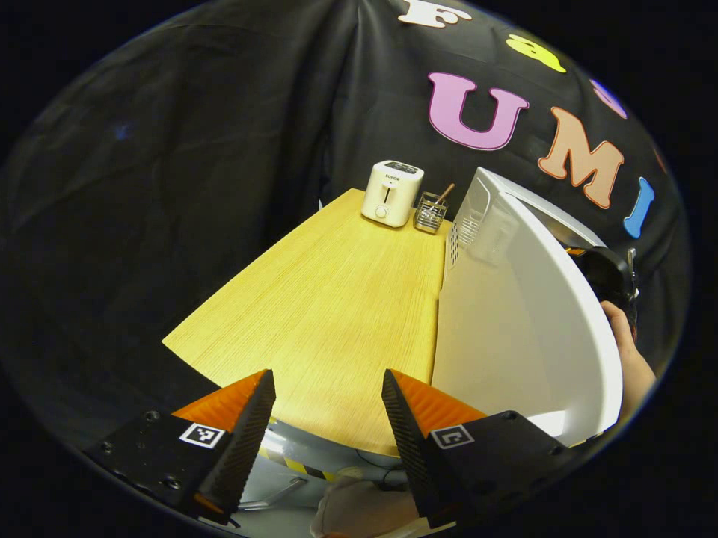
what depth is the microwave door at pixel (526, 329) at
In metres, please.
0.157
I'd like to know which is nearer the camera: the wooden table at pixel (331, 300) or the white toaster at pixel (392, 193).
wooden table
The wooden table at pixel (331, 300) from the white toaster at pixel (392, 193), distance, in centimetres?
36.1
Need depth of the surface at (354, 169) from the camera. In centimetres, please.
81.2
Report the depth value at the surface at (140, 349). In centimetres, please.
32.8
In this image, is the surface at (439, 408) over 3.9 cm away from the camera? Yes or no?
yes
